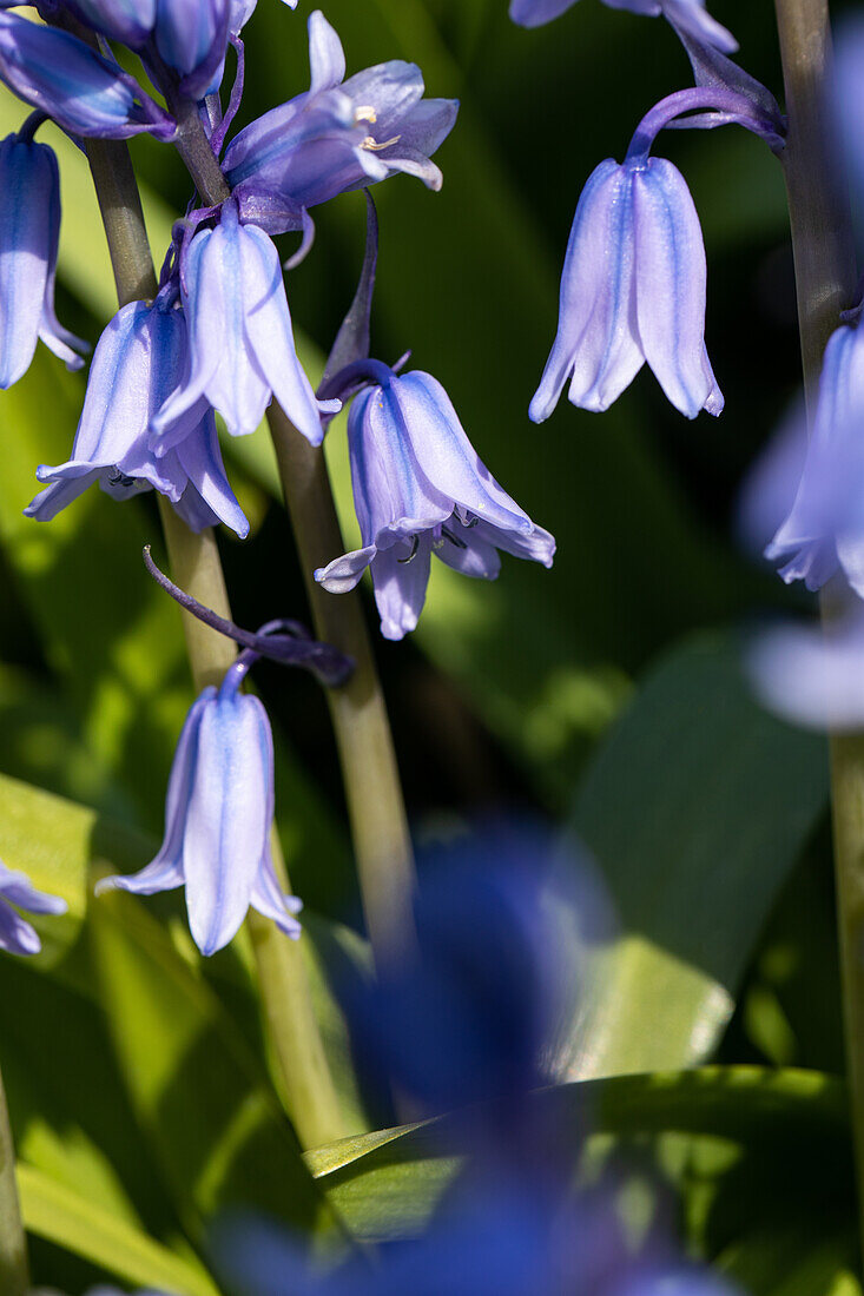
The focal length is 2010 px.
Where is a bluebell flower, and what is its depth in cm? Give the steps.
Location: (221, 820)
Opposite edges: (213, 953), (242, 658)
Apparent size = √((242 − 213)² + (953 − 658)²) = 296 px
Actual size ≈ 2.2 cm
Distance = focal length × actual size / apparent size = 2010 × 2.2 / 296 = 14.9 cm
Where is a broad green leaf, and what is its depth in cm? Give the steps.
Location: (626, 1122)
Opposite edges: (314, 1171), (848, 1129)
Apparent size = √((848 − 314)² + (1171 − 1129)²) = 536 px
Actual size ≈ 4.1 cm
Distance = focal length × actual size / apparent size = 2010 × 4.1 / 536 = 15.4 cm
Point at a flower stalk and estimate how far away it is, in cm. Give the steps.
Location: (211, 669)
Opposite edges: (103, 147), (321, 1143)
Apparent size = √((321 − 103)² + (1143 − 147)²) = 1020 px
Actual size ≈ 8.0 cm
Distance = focal length × actual size / apparent size = 2010 × 8.0 / 1020 = 15.8 cm
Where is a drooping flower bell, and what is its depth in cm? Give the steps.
Location: (646, 259)
Opposite edges: (594, 410), (719, 54)
Apparent size = √((719 − 594)² + (410 − 54)²) = 377 px
Actual size ≈ 2.5 cm
Distance = focal length × actual size / apparent size = 2010 × 2.5 / 377 = 13.3 cm
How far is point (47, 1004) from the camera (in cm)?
16.7
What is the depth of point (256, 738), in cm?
14.9
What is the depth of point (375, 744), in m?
0.160
